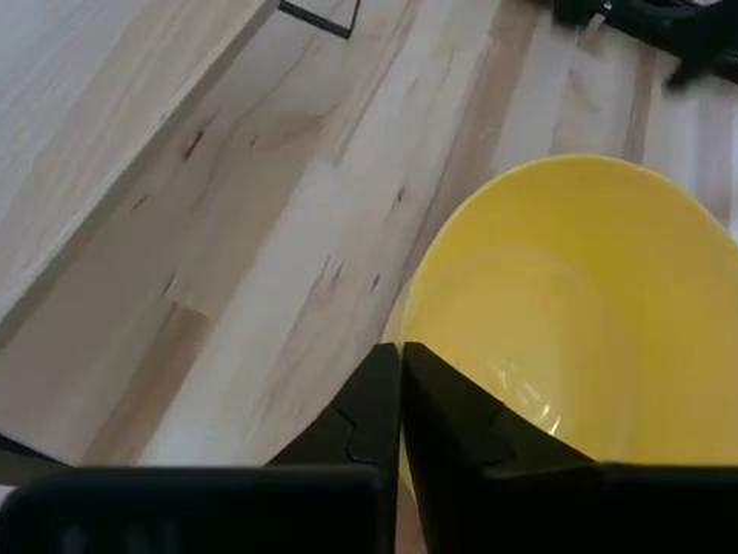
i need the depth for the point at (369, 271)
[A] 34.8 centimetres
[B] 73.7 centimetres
[A] 34.8 centimetres
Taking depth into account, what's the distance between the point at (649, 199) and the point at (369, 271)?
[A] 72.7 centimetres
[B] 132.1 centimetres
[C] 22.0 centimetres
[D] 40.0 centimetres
[C] 22.0 centimetres
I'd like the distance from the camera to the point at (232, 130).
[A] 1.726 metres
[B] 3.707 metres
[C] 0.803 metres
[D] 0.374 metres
[D] 0.374 metres
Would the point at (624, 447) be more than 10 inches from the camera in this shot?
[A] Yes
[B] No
[B] No
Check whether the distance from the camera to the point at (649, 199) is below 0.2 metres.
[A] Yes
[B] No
[A] Yes
